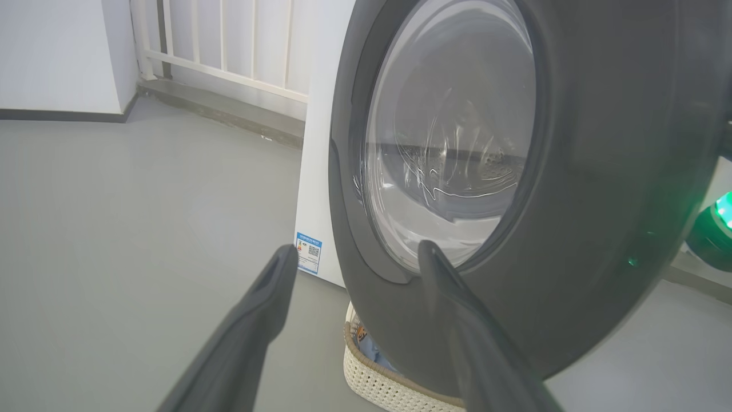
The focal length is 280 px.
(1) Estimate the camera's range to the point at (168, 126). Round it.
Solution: 1.38 m
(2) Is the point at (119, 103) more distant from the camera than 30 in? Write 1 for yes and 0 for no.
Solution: 1
